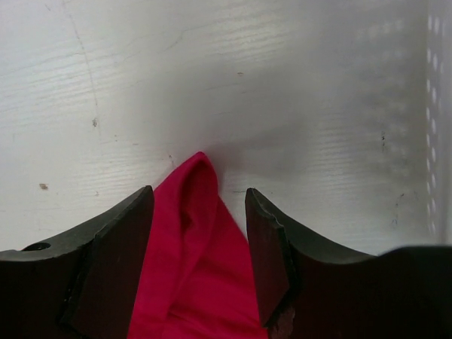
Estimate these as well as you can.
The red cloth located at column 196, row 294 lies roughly 3.8 in from the fingertips.
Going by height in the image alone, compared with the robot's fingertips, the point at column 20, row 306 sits lower.
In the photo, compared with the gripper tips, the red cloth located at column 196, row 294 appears lower.
